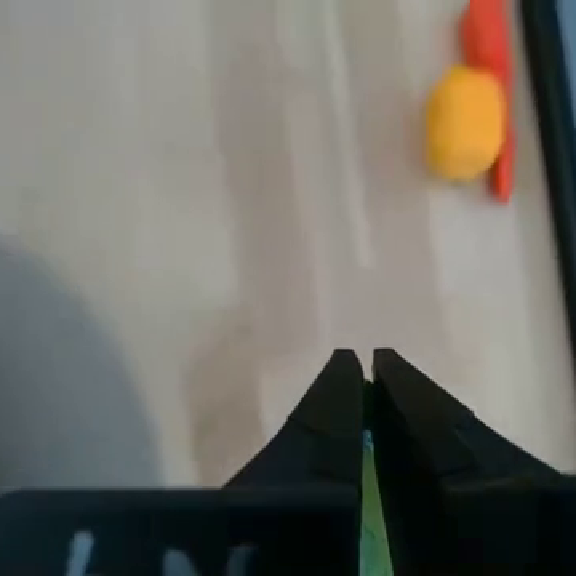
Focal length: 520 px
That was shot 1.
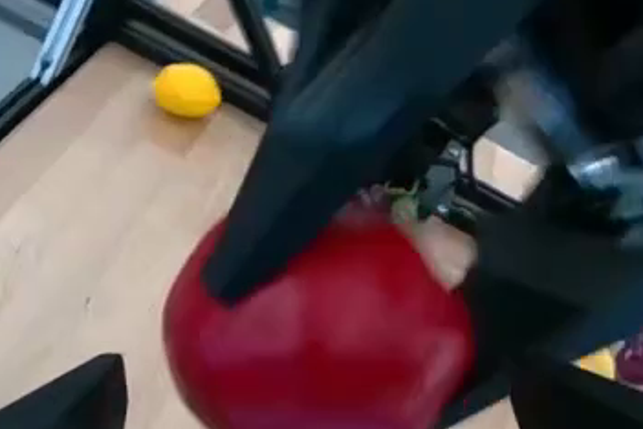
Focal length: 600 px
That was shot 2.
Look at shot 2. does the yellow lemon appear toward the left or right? left
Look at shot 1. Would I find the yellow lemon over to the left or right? right
